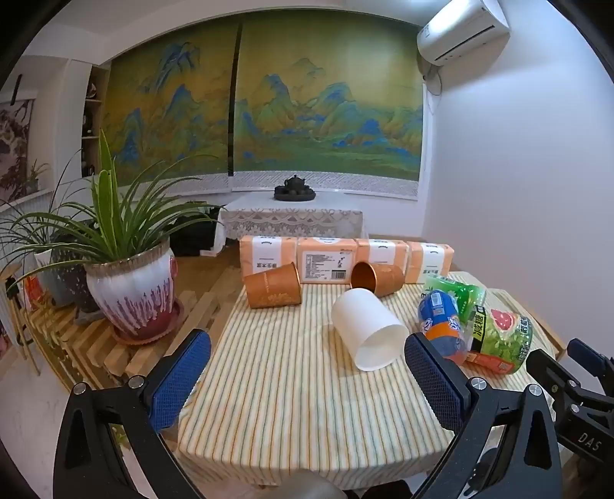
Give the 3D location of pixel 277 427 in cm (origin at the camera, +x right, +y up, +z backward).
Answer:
(-3.1, -16.6, -19.2)

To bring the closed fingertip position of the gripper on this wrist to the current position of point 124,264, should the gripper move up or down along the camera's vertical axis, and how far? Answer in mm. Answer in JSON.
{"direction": "up", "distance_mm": 31}

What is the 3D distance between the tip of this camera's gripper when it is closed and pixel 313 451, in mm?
148

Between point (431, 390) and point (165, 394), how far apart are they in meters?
0.098

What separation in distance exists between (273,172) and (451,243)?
1.392 m

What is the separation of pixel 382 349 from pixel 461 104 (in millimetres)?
1669

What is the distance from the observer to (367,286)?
1.418 ft

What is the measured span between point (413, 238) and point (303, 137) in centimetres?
120.0

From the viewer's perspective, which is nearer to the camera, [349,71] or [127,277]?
[127,277]

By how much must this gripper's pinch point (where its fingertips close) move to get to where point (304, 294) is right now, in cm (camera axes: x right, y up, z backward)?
(-0.7, -2.6, -30.0)

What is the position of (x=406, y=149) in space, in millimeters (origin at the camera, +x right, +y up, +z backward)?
(772, 870, -1582)

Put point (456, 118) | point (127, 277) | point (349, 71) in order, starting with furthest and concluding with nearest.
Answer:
point (349, 71)
point (456, 118)
point (127, 277)

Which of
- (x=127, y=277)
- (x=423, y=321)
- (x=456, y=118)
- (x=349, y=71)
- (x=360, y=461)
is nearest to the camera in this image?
(x=360, y=461)

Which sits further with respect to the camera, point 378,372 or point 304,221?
point 304,221

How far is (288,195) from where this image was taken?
1.275 m

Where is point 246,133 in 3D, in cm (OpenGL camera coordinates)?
(-46.3, 96.4, -154.6)

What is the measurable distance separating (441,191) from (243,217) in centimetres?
140.2

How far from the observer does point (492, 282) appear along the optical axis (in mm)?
980

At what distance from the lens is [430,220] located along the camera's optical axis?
66.66 inches

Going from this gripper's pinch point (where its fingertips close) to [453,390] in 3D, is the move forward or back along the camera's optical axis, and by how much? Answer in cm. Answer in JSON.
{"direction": "back", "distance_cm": 7.1}

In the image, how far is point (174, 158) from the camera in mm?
1578

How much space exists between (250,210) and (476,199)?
128.5 centimetres

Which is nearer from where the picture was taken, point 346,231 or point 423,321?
point 423,321

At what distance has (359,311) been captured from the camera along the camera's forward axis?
276mm

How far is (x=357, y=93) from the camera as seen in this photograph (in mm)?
1413

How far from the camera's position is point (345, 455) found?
163 mm

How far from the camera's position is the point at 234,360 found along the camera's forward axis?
0.273m
